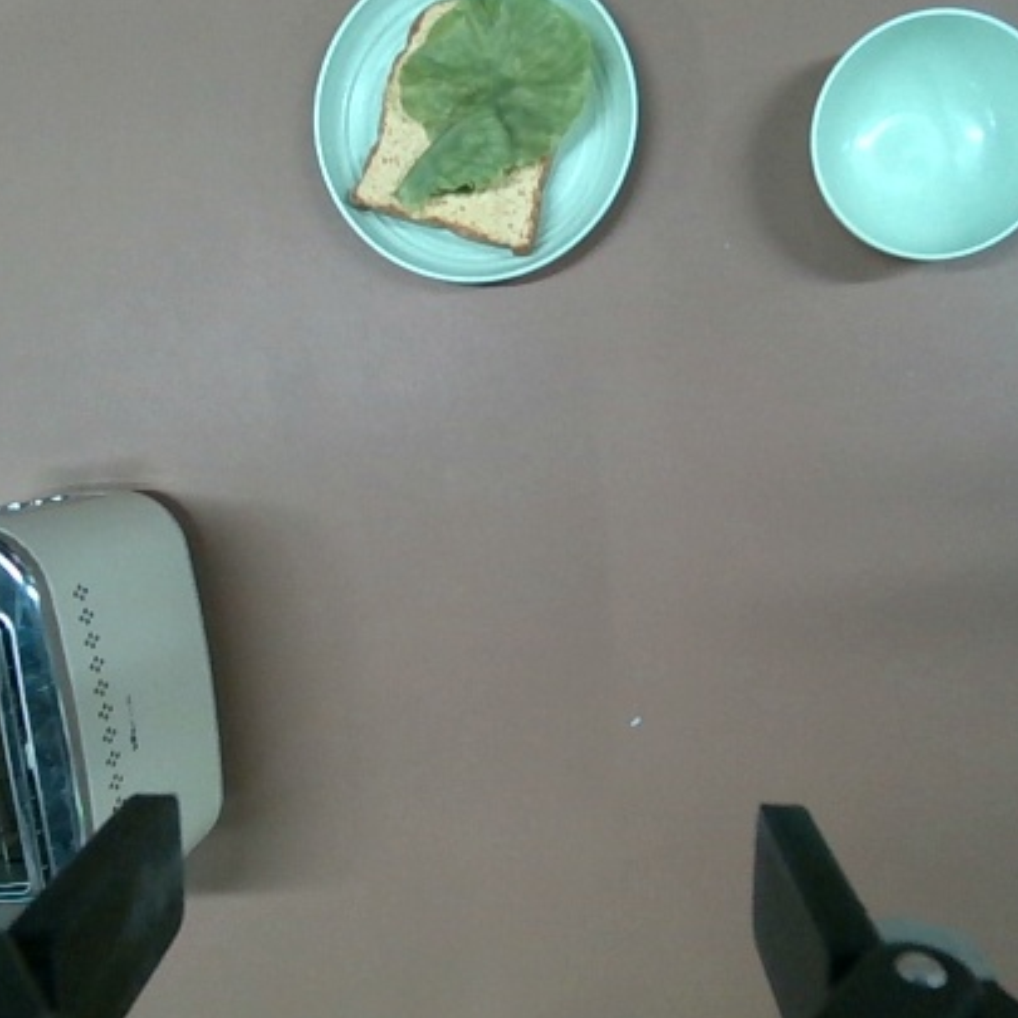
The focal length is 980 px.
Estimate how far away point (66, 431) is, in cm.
66.1
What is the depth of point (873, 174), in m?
0.573
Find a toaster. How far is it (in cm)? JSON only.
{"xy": [33, 627], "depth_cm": 48.7}
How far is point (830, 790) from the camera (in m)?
0.626
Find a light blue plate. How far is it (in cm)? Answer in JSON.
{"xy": [599, 149], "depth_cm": 59.1}
